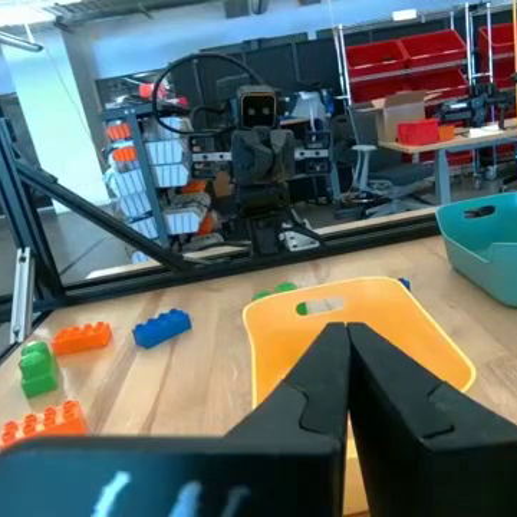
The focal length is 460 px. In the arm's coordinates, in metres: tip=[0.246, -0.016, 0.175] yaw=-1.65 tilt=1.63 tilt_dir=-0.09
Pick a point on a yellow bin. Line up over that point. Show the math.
Yellow bin: pixel (381, 306)
Going straight down, the gripper lands: below the picture
Gap right in the picture ≈ 0.043 m
Gap up in the picture ≈ 0.282 m
Picture right, in the arm's axes = (cos(yaw), sin(yaw)) = (cos(-1.65), sin(-1.65)) = (-0.079, -0.997)
Picture up, in the arm's axes = (-sin(yaw), cos(yaw)) = (0.997, -0.079)
Move = gap right × picture right + gap up × picture up = 0.043 × (-0.079, -0.997) + 0.282 × (0.997, -0.079) = (0.278, -0.065) m
Goal = tip + move = (0.246, -0.016) + (0.278, -0.065) = (0.524, -0.081) m
Distance to move = √(0.278² + (-0.065)²) = 0.285 m
Already lined up (within 0.02 m)? 0.285 ≥ 0.02, so no
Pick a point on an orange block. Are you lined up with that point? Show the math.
Orange block: pixel (59, 421)
Going straight down, the gripper lands: below the picture
Gap right in the picture ≈ -0.243 m
Gap up in the picture ≈ 0.232 m
Picture right, in the arm's axes = (cos(yaw), sin(yaw)) = (cos(-1.65), sin(-1.65)) = (-0.079, -0.997)
Picture up, in the arm's axes = (-sin(yaw), cos(yaw)) = (0.997, -0.079)
Move = gap right × picture right + gap up × picture up = -0.243 × (-0.079, -0.997) + 0.232 × (0.997, -0.079) = (0.251, 0.224) m
Goal = tip + move = (0.246, -0.016) + (0.251, 0.224) = (0.497, 0.208) m
Distance to move = √(0.251² + 0.224²) = 0.336 m
Lined up (within 0.02 m)? 0.336 ≥ 0.02, so no
